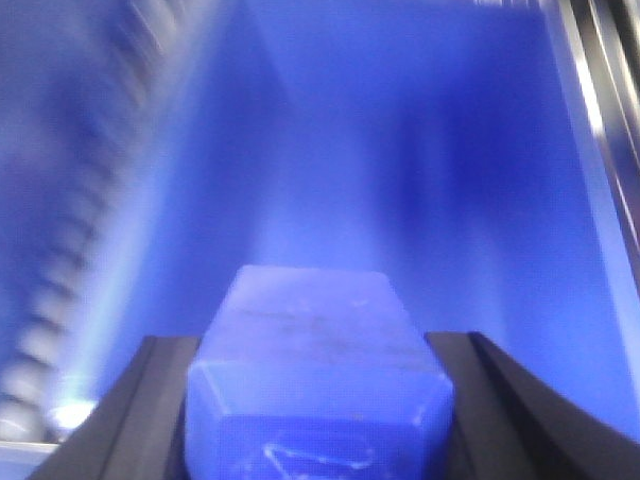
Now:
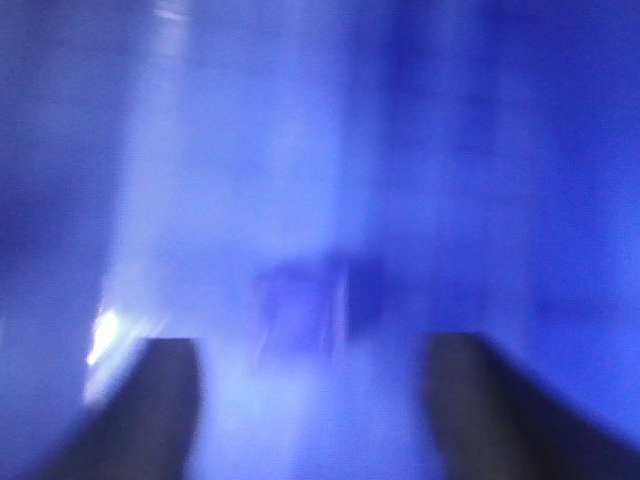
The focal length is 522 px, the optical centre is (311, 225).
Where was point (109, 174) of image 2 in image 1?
[234, 241]
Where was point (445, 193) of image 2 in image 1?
[428, 242]
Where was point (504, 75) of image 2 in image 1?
[455, 179]
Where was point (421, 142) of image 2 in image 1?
[411, 216]
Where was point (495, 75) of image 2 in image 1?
[449, 179]
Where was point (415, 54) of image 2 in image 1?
[401, 171]
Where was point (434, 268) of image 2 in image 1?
[428, 283]
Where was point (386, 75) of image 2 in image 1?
[386, 183]
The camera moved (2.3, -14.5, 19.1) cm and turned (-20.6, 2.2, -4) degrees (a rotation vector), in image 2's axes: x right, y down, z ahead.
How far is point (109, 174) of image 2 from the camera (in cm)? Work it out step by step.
Same point in image 1: (234, 241)
Lens distortion: small
Corrected for the turn = (234, 241) rotated by (20.6, -2.2, 4) degrees = (214, 40)
Shift in y = 40 - 174 = -134 px
Pixels from centre = 40 - 225 = -185 px
Depth = (focal length × move down - pixels from centre × move ahead) / shift = (522 × (-14.5) - (-185) × 19.1) / (-134) = (-7569 - (-3533.5)) / (-134) = -4035.5 / (-134) = 30.1 cm
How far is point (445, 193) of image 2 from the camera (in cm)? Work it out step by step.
Same point in image 1: (428, 242)
Lens distortion: small
Corrected for the turn = (428, 242) rotated by (20.6, -2.2, 4) degrees = (418, 57)
Shift in y = 57 - 193 = -136 px
Pixels from centre = 57 - 225 = -168 px
Depth = (focal length × move down - pixels from centre × move ahead) / shift = (522 × (-14.5) - (-168) × 19.1) / (-136) = (-7569 - (-3208.8)) / (-136) = -4360.2 / (-136) = 32.1 cm
